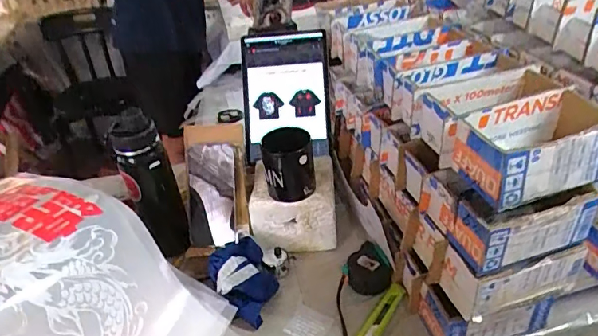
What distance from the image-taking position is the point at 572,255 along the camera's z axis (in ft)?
1.882

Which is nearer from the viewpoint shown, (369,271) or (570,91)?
(570,91)

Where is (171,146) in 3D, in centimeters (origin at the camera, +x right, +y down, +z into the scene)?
(-44.9, -7.4, 165.5)

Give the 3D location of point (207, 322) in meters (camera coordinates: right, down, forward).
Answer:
(-0.132, 0.225, 0.685)

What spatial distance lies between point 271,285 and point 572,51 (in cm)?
54.1

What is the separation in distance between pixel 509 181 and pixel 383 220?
0.921 ft

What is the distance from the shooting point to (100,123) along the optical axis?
2.613m

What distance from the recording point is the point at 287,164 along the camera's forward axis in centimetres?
73.7

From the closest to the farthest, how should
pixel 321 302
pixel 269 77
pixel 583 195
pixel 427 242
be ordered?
pixel 583 195, pixel 427 242, pixel 321 302, pixel 269 77

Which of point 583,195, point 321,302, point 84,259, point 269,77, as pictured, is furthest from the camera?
point 269,77

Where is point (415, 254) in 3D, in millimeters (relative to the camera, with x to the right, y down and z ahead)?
(173, 129, 702)

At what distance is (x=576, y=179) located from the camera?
51.6 centimetres

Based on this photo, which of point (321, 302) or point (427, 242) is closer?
point (427, 242)

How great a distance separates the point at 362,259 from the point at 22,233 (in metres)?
0.478

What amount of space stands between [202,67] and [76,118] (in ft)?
3.740

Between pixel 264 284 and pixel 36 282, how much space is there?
30.4cm

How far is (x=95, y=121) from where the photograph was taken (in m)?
2.535

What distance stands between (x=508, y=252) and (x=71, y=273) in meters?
0.526

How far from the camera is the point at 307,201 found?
77.1 centimetres

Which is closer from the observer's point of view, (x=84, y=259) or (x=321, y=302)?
(x=84, y=259)

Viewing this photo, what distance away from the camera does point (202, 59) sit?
1731 millimetres

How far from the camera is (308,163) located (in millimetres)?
740

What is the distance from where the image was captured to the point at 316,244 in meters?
0.817
